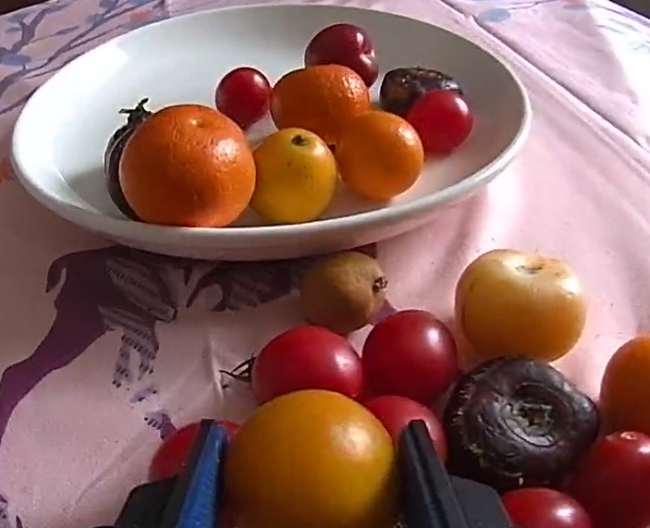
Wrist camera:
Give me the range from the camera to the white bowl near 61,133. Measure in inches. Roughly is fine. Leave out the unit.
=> 11
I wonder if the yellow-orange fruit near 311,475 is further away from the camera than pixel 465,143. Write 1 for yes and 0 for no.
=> 0
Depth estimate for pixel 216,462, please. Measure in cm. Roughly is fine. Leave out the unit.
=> 10
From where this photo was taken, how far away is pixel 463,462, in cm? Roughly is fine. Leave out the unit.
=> 14
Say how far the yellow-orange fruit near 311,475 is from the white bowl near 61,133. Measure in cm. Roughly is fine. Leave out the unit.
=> 24
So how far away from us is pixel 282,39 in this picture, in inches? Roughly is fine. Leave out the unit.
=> 14
